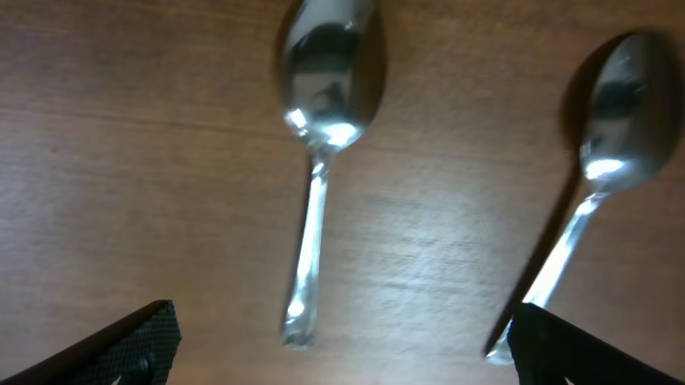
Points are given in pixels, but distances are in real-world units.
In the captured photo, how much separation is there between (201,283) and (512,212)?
0.17m

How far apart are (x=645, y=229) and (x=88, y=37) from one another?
276 mm

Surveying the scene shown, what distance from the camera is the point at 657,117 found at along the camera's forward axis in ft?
0.47

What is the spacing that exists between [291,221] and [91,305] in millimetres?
128

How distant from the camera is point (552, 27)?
0.14 m

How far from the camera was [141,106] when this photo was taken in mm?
150

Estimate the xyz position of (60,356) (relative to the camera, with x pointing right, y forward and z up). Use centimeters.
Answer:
(-5.1, 6.3, -3.1)

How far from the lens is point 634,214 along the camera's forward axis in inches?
6.87

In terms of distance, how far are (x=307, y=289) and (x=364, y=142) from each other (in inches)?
3.41

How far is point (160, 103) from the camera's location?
14.9cm

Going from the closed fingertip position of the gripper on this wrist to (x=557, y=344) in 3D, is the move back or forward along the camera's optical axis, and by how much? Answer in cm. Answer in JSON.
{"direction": "back", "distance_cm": 2.1}

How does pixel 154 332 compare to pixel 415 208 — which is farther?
pixel 415 208

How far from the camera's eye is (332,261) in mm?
184

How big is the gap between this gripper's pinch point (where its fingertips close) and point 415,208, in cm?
8.9

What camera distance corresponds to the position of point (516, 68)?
14.5 cm

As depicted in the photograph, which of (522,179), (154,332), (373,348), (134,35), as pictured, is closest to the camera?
(154,332)

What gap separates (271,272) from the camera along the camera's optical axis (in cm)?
18.6

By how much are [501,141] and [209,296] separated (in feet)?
0.56

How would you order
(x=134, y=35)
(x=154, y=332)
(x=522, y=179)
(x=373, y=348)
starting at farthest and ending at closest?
(x=373, y=348) > (x=522, y=179) > (x=134, y=35) > (x=154, y=332)

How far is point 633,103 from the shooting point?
14.2 cm

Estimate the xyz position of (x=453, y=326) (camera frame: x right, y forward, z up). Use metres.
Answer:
(0.067, 0.203, -0.080)

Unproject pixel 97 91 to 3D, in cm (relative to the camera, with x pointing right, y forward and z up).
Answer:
(-10.3, 14.7, 4.3)

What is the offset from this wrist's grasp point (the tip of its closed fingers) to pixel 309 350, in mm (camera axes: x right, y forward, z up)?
(-18, 115, -62)

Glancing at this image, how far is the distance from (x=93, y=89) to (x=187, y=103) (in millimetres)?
40

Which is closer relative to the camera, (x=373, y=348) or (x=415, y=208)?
(x=415, y=208)

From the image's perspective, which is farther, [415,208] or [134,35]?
[415,208]

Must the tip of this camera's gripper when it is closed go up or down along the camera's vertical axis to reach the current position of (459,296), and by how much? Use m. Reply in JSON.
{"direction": "down", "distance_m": 0.025}
